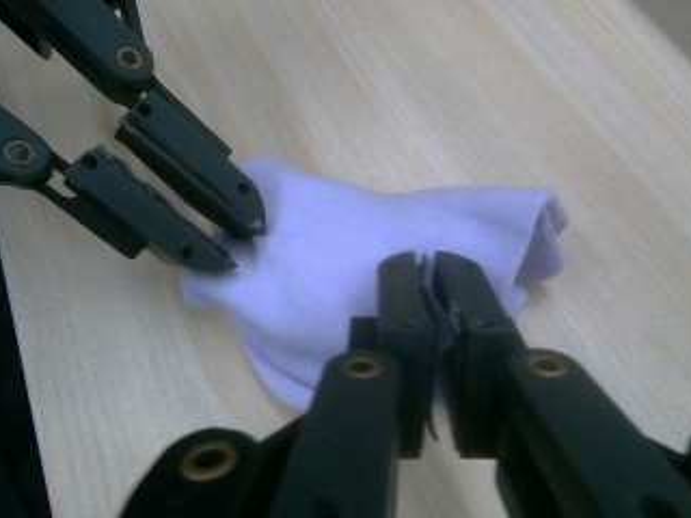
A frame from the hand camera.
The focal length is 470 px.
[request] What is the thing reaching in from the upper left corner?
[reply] It is a black robotic gripper with two jointed fingers.
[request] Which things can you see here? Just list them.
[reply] Two black grippers, lavender fabric, wood-grain surface
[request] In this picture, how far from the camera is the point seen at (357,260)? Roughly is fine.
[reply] 0.10 m
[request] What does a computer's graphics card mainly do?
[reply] It mainly processes and renders the images shown on the screen.
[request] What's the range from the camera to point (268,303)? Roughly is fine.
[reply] 0.10 m
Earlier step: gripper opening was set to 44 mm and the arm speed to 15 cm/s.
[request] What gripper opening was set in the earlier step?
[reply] The gripper opening was set to 44 mm.
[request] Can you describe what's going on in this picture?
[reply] Two black robotic grippers are positioned over a crumpled lavender cloth. The cloth lies on a pale surface with a wood-grain pattern. One gripper reaches in from the upper left, and the other comes up from the bottom of the picture.
